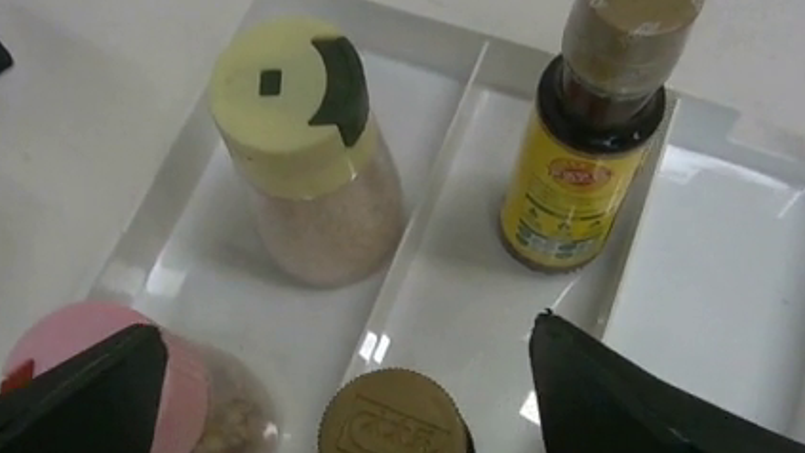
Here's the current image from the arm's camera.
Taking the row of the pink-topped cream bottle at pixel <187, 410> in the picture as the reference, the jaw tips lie above it.
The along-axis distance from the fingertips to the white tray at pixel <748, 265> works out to 105 mm.
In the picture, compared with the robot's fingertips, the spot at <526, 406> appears lower.
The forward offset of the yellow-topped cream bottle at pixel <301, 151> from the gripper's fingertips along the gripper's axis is 76 mm.
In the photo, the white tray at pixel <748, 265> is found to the right of the gripper.
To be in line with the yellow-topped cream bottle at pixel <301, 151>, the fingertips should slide 14 mm left.
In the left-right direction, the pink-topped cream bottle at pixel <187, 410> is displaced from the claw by 46 mm left.
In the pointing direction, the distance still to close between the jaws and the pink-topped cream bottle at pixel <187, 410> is 18 mm.
